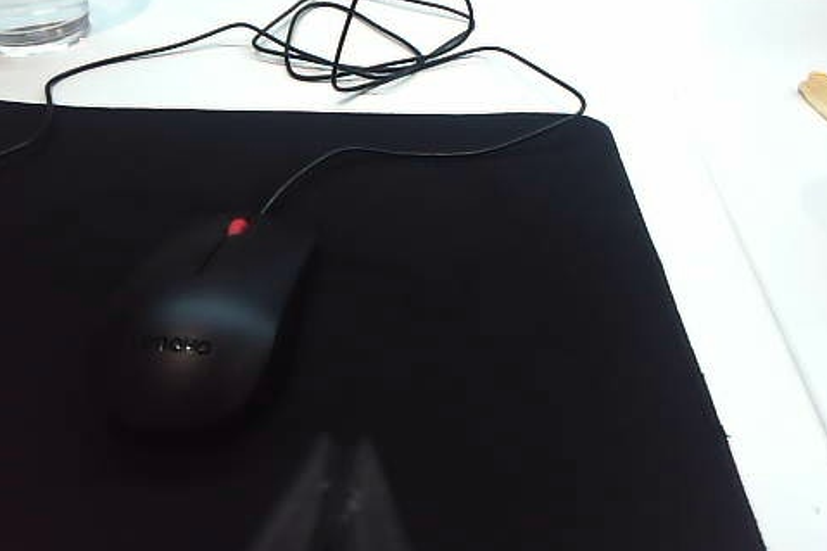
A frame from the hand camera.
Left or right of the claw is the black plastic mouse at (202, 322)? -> left
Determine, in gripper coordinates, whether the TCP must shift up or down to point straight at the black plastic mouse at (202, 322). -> down
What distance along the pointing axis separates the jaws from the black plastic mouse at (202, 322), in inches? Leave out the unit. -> 5
